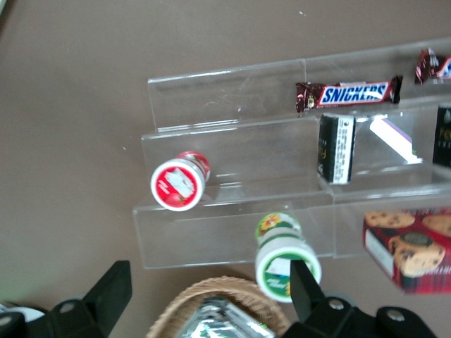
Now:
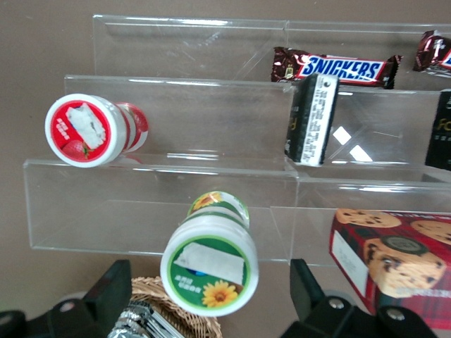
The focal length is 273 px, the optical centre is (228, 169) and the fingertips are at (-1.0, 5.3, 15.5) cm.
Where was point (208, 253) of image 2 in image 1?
[286, 263]
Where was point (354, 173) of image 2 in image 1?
[376, 181]
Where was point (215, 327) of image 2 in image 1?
[278, 310]
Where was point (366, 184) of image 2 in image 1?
[386, 192]
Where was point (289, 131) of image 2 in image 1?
[321, 158]
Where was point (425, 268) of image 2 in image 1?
[432, 255]
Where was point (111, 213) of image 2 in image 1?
[199, 237]
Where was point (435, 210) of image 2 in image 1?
[442, 205]
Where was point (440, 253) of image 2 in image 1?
[441, 243]
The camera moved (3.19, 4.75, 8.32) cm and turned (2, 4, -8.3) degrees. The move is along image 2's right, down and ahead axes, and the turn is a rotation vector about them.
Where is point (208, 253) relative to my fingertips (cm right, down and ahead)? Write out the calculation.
Match in image 1: (286, 263)
Lens distortion: small
Corrected for the turn = (286, 263) rotated by (-2, -4, 8.3) degrees = (252, 279)
Disparity in x = 252 - 208 = 44 px
Pixels from centre = 252 - 228 = 24 px
Depth = (focal length * move right - pixels from centre * move ahead) / disparity = (273 * 3.19 - 24 * 8.32) / 44 = (870.87 - 199.68) / 44 = 671.19 / 44 = 15.3 cm
Right of the camera = (x - centre x) * depth / focal length = (208 - 228) * 15.3 / 273 = -1.1 cm
Down from the camera = (y - centre y) * depth / focal length = (253 - 169) * 15.3 / 273 = 4.7 cm
From the fingertips = (right, down, depth) - fingertips = (-1.1, 4.7, 15.3) - (-1.0, 5.3, 15.5) = (-0.1, -0.6, -0.2) cm
Would closing now pinch that exact spot? yes
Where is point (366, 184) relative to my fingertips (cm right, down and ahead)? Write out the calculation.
Match in image 1: (386, 192)
Lens distortion: small
Corrected for the turn = (386, 192) rotated by (-2, -4, 8.3) degrees = (357, 221)
Disparity in y = 221 - 184 = 37 px
Pixels from centre = 221 - 169 = 52 px
Depth = (focal length * move down - pixels from centre * move ahead) / disparity = (273 * 4.75 - 52 * 8.32) / 37 = (1296.75 - 432.64) / 37 = 864.11 / 37 = 23.4 cm
Right of the camera: about 12.0 cm
Down from the camera: about 1.3 cm
From the fingertips = (right, down, depth) - fingertips = (12.0, 1.3, 23.4) - (-1.0, 5.3, 15.5) = (13.0, -4.0, 7.9) cm
Would closing now pinch that exact spot? no
